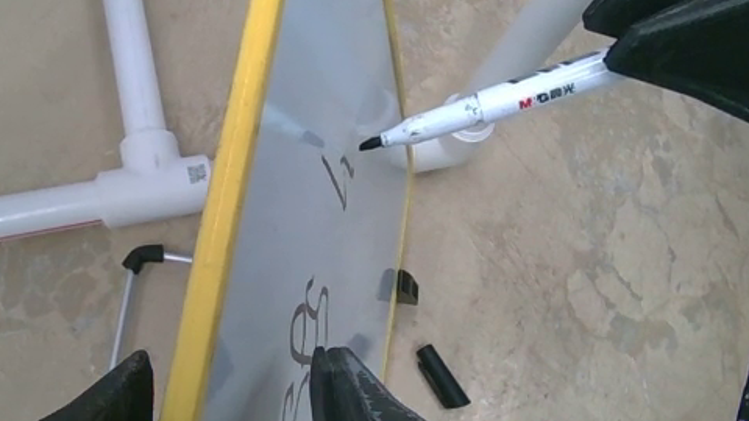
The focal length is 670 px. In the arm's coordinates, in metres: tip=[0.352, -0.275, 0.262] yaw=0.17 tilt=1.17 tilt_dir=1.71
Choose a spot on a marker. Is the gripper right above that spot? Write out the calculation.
Marker: at (579, 74)
Where the gripper would land: (244, 360)
Offset right in the image ≈ 0.090 m
Offset up in the image ≈ 0.079 m
Image right, in the arm's axes = (cos(yaw), sin(yaw)) = (cos(0.17), sin(0.17)) = (0.986, 0.169)
Image up, in the arm's axes = (-sin(yaw), cos(yaw)) = (-0.169, 0.986)
Move = offset right × image right + offset up × image up = 0.090 × (0.986, 0.169) + 0.079 × (-0.169, 0.986) = (0.075, 0.093) m
New position = tip + move = (0.352, -0.275) + (0.075, 0.093) = (0.427, -0.182) m
Length of the move = √(0.075² + 0.093²) = 0.119 m
Lined up (within 0.02 m)? 0.119 ≥ 0.02, so no
